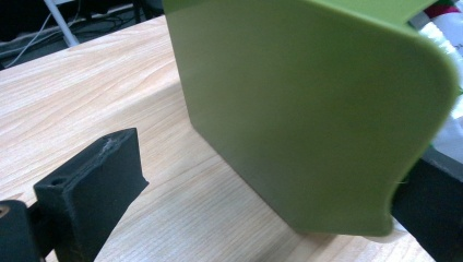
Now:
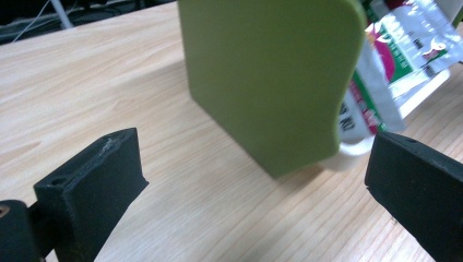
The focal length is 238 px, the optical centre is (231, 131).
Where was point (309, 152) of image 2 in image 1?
[345, 221]
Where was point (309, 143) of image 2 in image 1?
[345, 212]
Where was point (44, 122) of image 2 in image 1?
[28, 167]
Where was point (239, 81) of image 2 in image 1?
[248, 123]
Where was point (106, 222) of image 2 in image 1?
on the gripper
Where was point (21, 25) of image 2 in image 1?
[25, 40]
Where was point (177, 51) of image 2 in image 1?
[174, 72]
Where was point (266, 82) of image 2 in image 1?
[284, 131]
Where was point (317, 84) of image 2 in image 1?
[361, 150]
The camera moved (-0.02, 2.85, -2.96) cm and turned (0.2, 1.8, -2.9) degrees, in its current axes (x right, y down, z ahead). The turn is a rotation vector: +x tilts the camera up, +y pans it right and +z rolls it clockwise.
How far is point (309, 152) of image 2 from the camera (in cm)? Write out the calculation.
Match in image 1: (345, 221)
Lens distortion: small
With the camera's turn undone = (345, 221) rotated by (-0.2, -1.8, 2.9) degrees = (331, 226)
Parallax in y = 226 − 152 = 74 px
Pixels from centre = 226 − 131 = 95 px
Depth = (focal length × move down − pixels from centre × move ahead) ÷ parallax = (238 × 2.85 − 95 × (-2.96)) ÷ 74 = (678.3 − (-281.2)) ÷ 74 = 959.5 ÷ 74 = 13.0 cm
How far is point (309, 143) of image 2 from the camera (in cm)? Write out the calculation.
Match in image 1: (345, 212)
Lens distortion: small
With the camera's turn undone = (345, 212) rotated by (-0.2, -1.8, 2.9) degrees = (332, 217)
Parallax in y = 217 − 143 = 74 px
Pixels from centre = 217 − 131 = 86 px
Depth = (focal length × move down − pixels from centre × move ahead) ÷ parallax = (238 × 2.85 − 86 × (-2.96)) ÷ 74 = (678.3 − (-254.56)) ÷ 74 = 932.86 ÷ 74 = 12.6 cm
